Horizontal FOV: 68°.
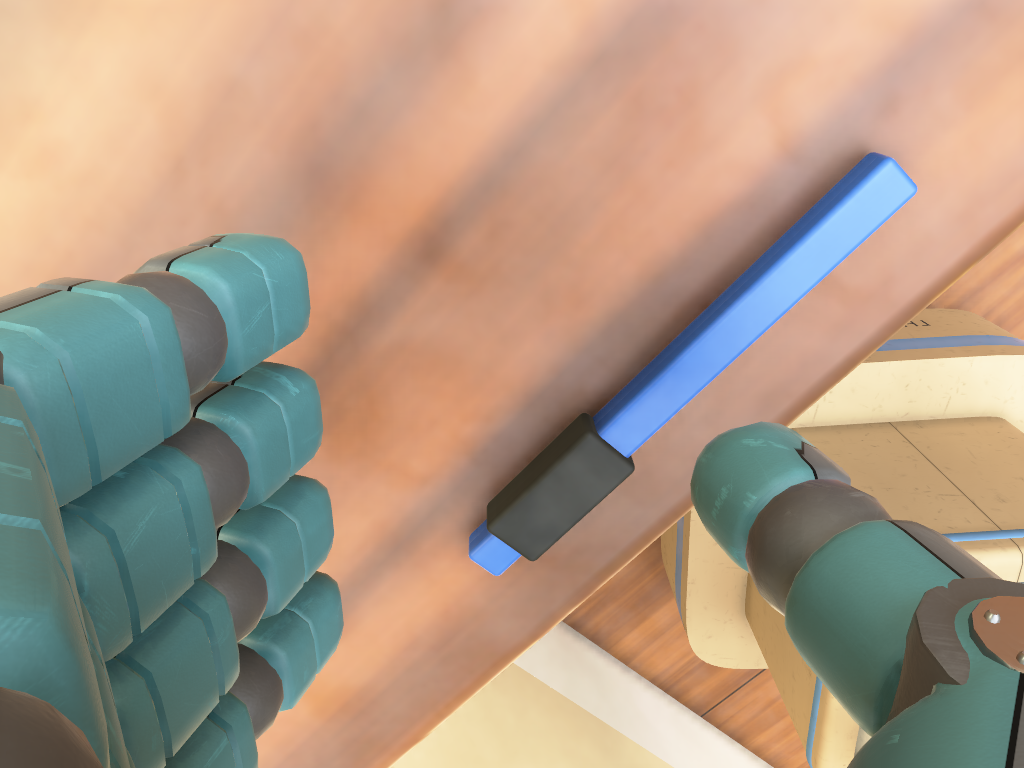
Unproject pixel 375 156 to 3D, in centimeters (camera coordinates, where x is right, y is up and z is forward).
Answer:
(-3.5, 5.8, 19.1)

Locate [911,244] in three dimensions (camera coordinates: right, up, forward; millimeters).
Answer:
(109, 38, 205)

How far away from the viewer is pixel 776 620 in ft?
3.16

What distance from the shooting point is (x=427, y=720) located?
276 mm

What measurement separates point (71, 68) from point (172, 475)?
11.8 cm

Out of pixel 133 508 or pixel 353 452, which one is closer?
pixel 133 508

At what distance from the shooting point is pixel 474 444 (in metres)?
0.23

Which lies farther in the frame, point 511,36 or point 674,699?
point 674,699

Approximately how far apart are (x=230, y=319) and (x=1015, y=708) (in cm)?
12.9

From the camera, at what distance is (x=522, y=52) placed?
182mm

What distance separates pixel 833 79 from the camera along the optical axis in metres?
0.19

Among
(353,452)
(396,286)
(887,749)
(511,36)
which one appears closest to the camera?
(887,749)

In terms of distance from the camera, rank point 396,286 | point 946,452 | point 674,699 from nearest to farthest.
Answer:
1. point 396,286
2. point 946,452
3. point 674,699

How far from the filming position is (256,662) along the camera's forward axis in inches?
6.46

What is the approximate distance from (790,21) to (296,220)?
0.13 meters

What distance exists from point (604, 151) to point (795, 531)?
0.347 feet

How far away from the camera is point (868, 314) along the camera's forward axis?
0.21 m

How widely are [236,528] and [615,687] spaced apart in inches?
50.89

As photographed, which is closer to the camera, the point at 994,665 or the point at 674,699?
the point at 994,665

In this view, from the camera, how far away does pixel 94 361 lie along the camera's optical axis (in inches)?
4.04

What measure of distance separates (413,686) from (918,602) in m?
0.20

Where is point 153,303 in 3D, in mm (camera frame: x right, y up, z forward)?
(-54, 12, 114)

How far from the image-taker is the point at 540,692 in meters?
1.15
